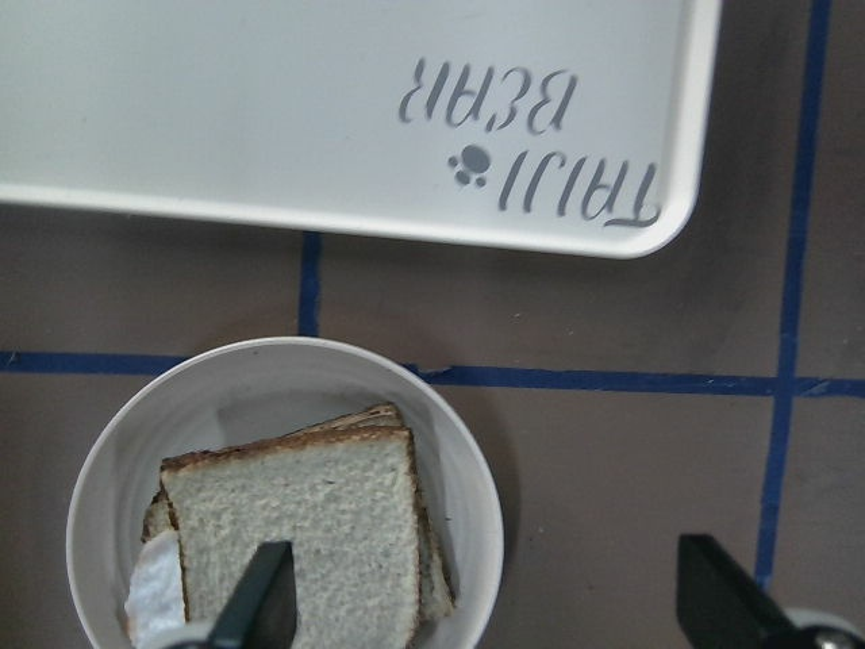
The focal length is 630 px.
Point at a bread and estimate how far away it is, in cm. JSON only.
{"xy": [334, 492], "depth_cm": 28.5}
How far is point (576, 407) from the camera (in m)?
0.32
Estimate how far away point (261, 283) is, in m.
0.30
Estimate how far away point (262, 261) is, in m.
0.30
